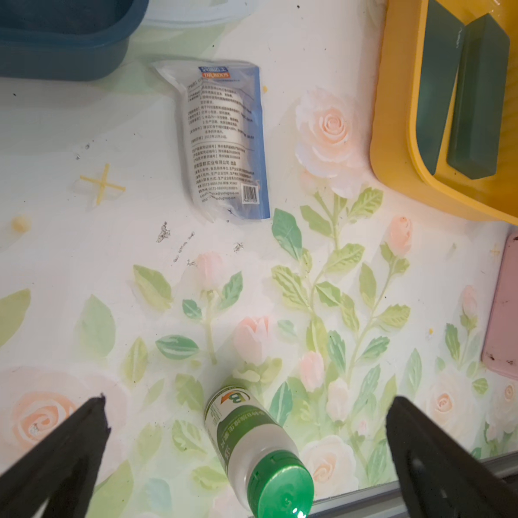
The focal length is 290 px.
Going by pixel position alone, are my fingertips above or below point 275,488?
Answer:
The fingertips appear above point 275,488 in the frame.
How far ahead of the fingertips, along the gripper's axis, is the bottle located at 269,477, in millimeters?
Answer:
It's 35 millimeters.
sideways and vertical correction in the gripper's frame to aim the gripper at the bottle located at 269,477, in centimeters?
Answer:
Shift 1.1 centimeters right and 10.2 centimeters down.
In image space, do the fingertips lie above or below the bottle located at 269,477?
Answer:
In the 2D image, the fingertips are above the bottle located at 269,477.
